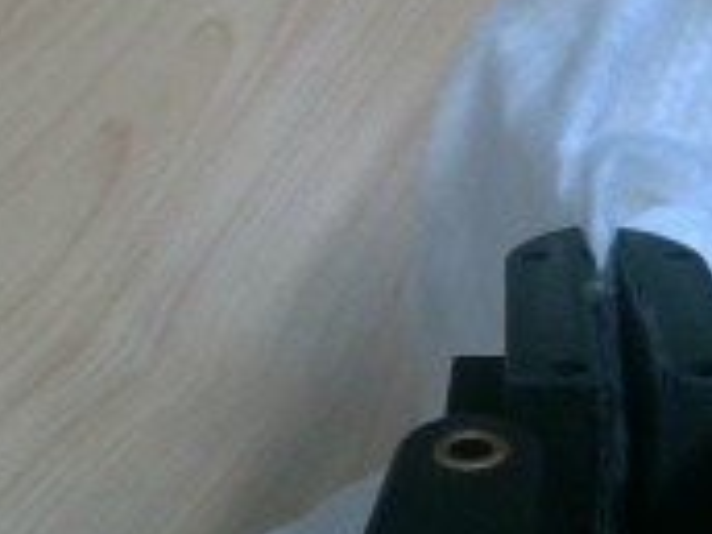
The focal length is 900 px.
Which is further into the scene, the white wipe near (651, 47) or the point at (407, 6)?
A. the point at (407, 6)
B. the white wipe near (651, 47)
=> A
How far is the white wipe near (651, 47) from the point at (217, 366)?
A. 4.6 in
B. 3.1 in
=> A
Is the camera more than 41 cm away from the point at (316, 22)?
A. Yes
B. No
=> B
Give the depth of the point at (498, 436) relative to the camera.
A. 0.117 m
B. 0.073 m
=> B
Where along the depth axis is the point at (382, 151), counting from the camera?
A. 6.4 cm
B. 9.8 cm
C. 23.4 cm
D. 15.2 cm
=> C
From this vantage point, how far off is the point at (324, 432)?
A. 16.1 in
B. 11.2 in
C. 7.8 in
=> C
